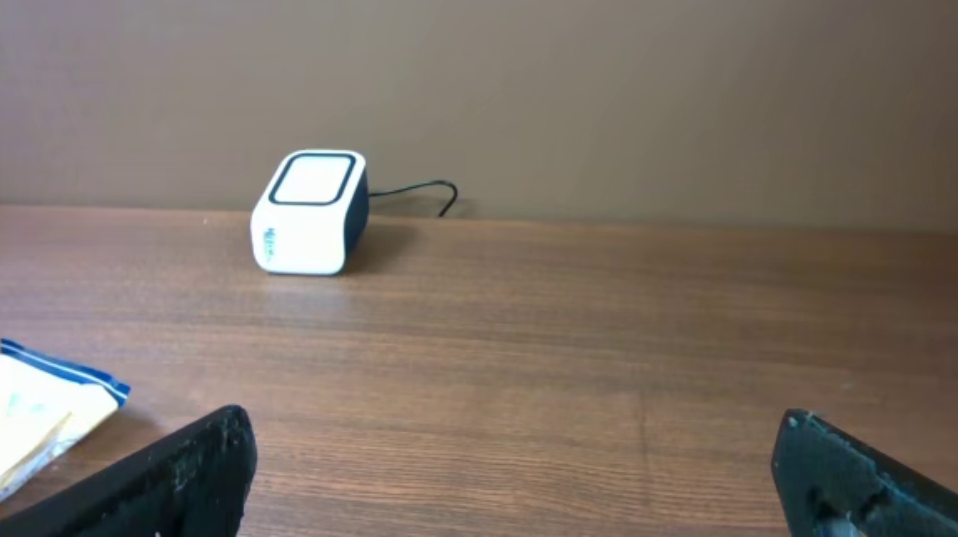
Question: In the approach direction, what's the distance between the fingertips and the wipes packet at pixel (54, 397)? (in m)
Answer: 0.172m

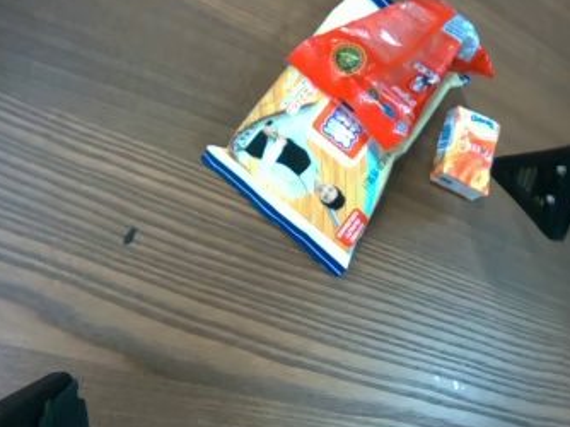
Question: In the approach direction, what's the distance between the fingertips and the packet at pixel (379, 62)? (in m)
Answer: 0.369m

